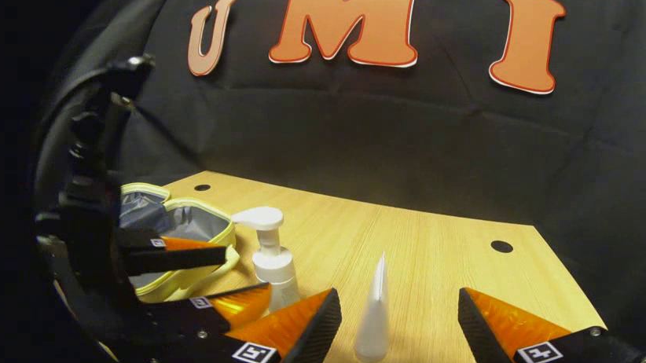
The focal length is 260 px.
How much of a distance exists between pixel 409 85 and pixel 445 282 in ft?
1.490

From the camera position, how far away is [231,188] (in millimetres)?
740

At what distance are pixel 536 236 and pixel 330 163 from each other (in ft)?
1.947

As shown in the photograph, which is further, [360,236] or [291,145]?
[291,145]

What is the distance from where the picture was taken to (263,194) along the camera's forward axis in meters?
0.711

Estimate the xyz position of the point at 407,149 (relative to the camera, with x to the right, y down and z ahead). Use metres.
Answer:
(0.192, -0.084, 0.556)

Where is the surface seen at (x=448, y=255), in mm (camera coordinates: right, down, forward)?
(242, 172, 440)

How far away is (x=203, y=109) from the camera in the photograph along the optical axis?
0.728 m

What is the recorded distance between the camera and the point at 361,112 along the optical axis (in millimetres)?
555

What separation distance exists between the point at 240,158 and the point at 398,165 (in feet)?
1.542

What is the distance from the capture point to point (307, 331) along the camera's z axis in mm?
99

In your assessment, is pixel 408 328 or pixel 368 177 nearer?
pixel 408 328

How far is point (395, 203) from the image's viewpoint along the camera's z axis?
0.637 m

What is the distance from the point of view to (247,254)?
17.93 inches

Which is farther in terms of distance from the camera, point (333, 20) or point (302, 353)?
point (333, 20)

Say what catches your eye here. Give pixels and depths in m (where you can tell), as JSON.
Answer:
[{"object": "bottle", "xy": [273, 262], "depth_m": 0.262}, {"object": "tube", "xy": [372, 313]}, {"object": "case", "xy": [192, 221], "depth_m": 0.499}]

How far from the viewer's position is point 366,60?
1.611 feet

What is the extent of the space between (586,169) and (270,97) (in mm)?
853
